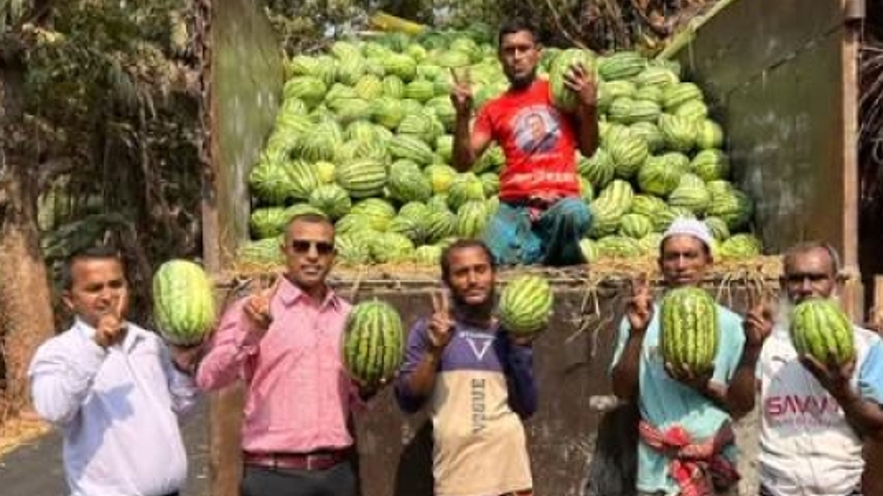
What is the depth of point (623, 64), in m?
7.266
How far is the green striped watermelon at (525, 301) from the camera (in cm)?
413.3
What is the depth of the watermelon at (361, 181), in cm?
608.2
